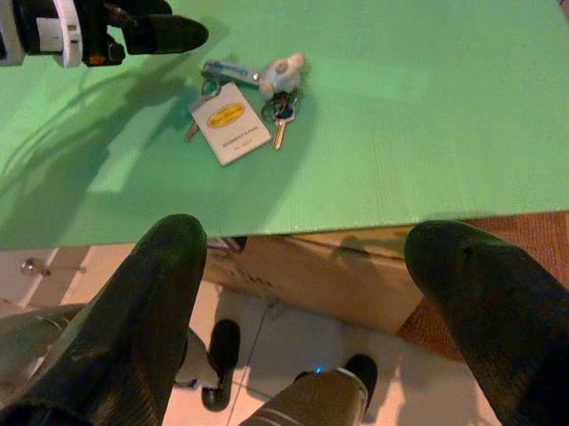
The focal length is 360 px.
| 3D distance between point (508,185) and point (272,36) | 256 mm |
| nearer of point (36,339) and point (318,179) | Point (318,179) |
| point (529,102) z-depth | 264 mm |
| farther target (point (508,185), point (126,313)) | Point (508,185) |
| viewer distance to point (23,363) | 322 mm |
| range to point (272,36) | 357 mm |
